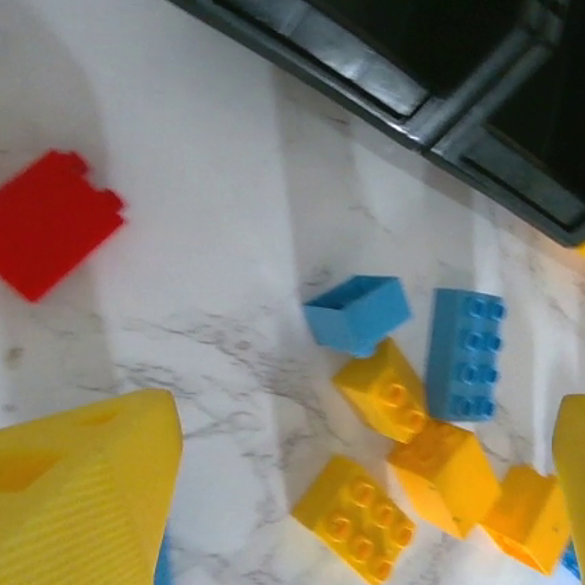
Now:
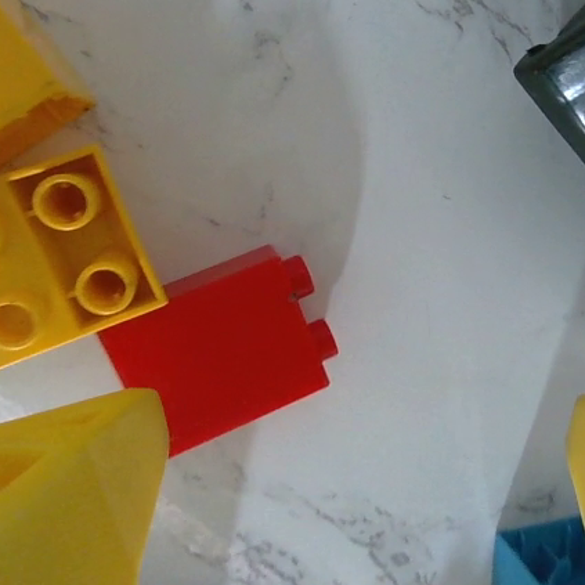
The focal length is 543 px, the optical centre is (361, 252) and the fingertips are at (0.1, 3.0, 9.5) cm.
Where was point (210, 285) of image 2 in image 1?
[16, 178]
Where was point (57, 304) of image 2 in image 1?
out of view
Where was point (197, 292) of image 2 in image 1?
[10, 185]
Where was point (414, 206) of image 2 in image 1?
[138, 101]
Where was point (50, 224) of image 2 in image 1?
out of view
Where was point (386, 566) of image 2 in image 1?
[235, 353]
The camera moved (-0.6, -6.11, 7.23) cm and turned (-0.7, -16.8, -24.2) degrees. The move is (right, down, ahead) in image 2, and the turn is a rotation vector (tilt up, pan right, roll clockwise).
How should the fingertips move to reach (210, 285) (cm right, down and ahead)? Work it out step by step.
Match in image 1: (16, 178)
Lens distortion: small
Corrected for the turn = (16, 178) rotated by (0.7, 16.8, 24.2) degrees = (257, 91)
Shift in y = 91 − 285 = -194 px
Pixels from centre = 91 − 252 = -161 px
Depth = (focal length × move down − pixels from centre × move ahead) / shift = (543 × (-6.11) − (-161) × 7.23) / (-194) = (-3317.73 − (-1164.03)) / (-194) = -2153.7 / (-194) = 11.1 cm
Right of the camera = (x − centre x) × depth / focal length = (210 − 361) × 11.1 / 543 = -3.1 cm
Down from the camera = (y − centre y) × depth / focal length = (285 − 252) × 11.1 / 543 = 0.7 cm
From the fingertips = (right, down, depth) − fingertips = (-3.1, 0.7, 11.1) − (0.1, 3.0, 9.5) = (-3.2, -2.3, 1.6) cm
Is that point where the fingertips would close? no
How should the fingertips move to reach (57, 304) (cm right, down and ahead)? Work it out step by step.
Match in image 1: out of view, so can't triangulate
Depth by eye ≈ 9.5 cm
Right of the camera = (x − centre x) × depth / focal length = (57 − 361) × 9.5 / 543 = -5.3 cm
Down from the camera = (y − centre y) × depth / focal length = (304 − 252) × 9.5 / 543 = 0.9 cm
From the fingertips = (right, down, depth) − fingertips = (-5.3, 0.9, 9.5) − (0.1, 3.0, 9.5) = (-5.4, -2.1, 0.0) cm
Is that point where the fingertips would close? no
